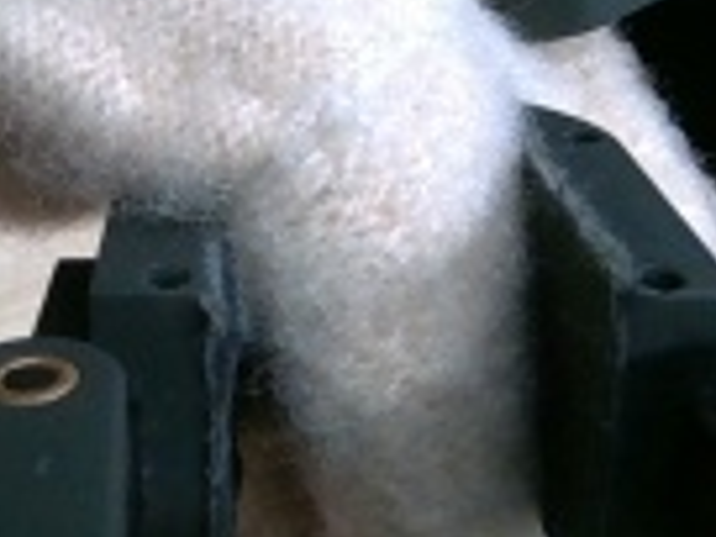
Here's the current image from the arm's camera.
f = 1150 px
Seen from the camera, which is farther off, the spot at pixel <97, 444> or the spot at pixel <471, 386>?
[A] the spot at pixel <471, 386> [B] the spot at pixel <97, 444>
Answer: [A] the spot at pixel <471, 386>
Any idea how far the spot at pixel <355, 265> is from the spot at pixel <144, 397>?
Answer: 1.8 centimeters.
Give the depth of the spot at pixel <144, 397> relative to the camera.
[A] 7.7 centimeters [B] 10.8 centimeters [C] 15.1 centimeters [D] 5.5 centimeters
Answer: [A] 7.7 centimeters
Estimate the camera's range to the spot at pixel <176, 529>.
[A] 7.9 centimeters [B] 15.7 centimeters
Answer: [A] 7.9 centimeters
